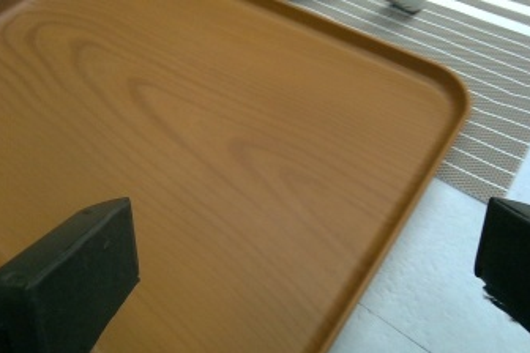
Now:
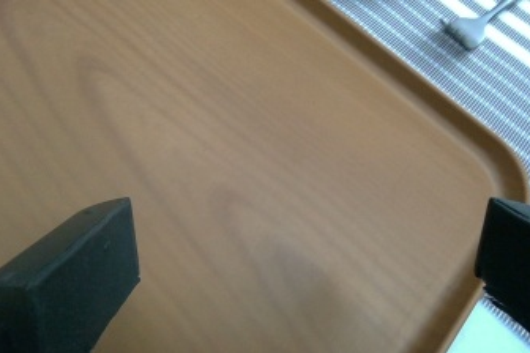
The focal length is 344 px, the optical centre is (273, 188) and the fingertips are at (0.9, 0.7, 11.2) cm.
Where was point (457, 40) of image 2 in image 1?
[403, 9]
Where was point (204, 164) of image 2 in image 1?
[222, 127]
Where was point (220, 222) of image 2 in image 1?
[239, 161]
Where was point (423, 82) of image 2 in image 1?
[375, 41]
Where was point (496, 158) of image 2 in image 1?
[442, 81]
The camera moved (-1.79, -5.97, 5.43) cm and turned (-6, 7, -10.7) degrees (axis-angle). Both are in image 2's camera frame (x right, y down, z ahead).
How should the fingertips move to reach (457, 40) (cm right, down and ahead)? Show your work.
In image 1: (403, 9)
Lens distortion: small
With the camera's turn undone = (403, 9) rotated by (6, -7, 10.7) degrees = (397, -6)
Shift in x = 397 − 457 = -60 px
Pixels from centre = 397 − 273 = 124 px
Depth = (focal length × move right − pixels from centre × move ahead) ÷ shift = (344 × (-1.79) − 124 × 5.43) ÷ (-60) = (-615.76 − 673.32) ÷ (-60) = -1289.08 ÷ (-60) = 21.5 cm
Right of the camera = (x − centre x) × depth ÷ focal length = (457 − 273) × 21.5 ÷ 344 = 11.5 cm
Down from the camera = (y − centre y) × depth ÷ focal length = (40 − 188) × 21.5 ÷ 344 = -9.2 cm
From the fingertips = (right, down, depth) − fingertips = (11.5, -9.2, 21.5) − (0.9, 0.7, 11.2) = (10.6, -9.9, 10.3) cm
Between the fingers? no
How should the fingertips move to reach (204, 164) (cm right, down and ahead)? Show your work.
In image 1: (222, 127)
Lens distortion: small
With the camera's turn undone = (222, 127) rotated by (6, -7, 10.7) degrees = (193, 74)
Shift in y = 74 − 164 = -90 px
Pixels from centre = 74 − 188 = -114 px
Depth = (focal length × move down − pixels from centre × move ahead) ÷ shift = (344 × (-5.97) − (-114) × 5.43) ÷ (-90) = (-2053.68 − (-619.02)) ÷ (-90) = -1434.66 ÷ (-90) = 15.9 cm
Right of the camera = (x − centre x) × depth ÷ focal length = (204 − 273) × 15.9 ÷ 344 = -3.2 cm
Down from the camera = (y − centre y) × depth ÷ focal length = (164 − 188) × 15.9 ÷ 344 = -1.1 cm
From the fingertips = (right, down, depth) − fingertips = (-3.2, -1.1, 15.9) − (0.9, 0.7, 11.2) = (-4.1, -1.8, 4.7) cm
Between the fingers? no
